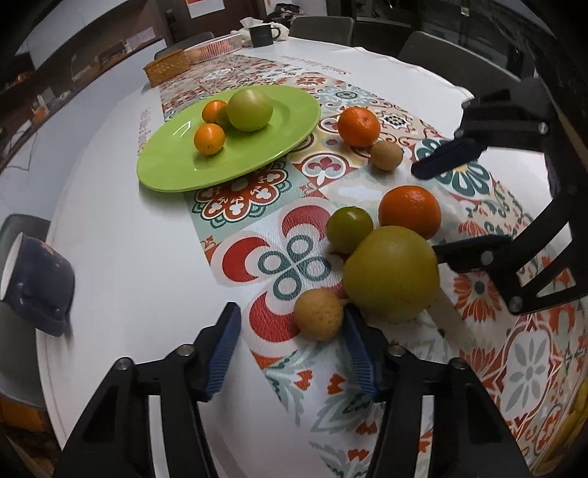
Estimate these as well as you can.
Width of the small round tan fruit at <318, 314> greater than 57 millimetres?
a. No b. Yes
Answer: a.
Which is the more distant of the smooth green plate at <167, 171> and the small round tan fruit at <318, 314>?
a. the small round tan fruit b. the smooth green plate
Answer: b.
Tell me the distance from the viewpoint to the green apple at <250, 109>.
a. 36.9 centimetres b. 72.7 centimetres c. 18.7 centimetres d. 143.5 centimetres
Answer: c.
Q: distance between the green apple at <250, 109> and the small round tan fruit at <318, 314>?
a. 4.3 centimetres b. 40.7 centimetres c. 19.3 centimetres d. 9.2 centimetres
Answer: c.
